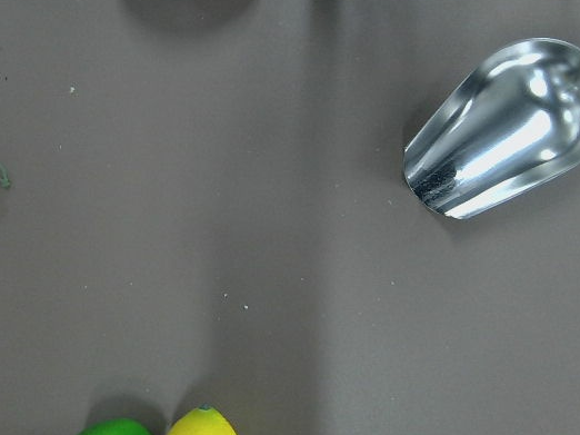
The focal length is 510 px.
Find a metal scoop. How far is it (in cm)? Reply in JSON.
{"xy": [533, 109], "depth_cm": 37.4}
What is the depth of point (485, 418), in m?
0.379
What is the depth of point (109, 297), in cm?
43.6
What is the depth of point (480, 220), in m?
0.394
